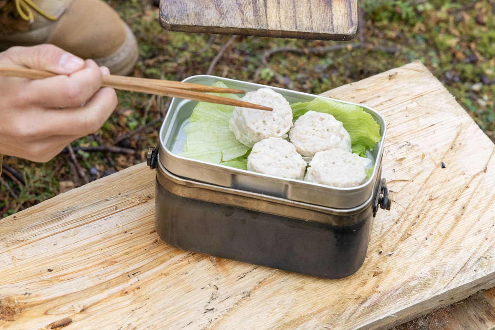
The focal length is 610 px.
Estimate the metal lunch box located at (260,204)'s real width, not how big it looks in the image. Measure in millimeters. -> 163
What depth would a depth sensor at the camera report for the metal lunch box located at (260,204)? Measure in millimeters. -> 423
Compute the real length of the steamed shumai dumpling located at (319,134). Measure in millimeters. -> 44
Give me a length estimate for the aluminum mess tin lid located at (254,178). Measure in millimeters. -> 149
